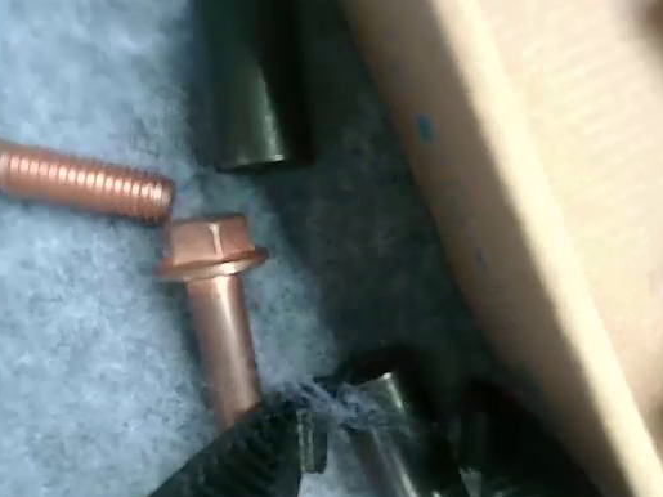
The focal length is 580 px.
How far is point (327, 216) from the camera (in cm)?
11.3
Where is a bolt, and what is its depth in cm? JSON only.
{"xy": [213, 250], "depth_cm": 9.7}
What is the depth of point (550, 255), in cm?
6.4
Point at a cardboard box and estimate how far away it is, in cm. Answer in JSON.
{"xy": [585, 134], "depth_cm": 11.4}
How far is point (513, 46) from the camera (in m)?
0.109
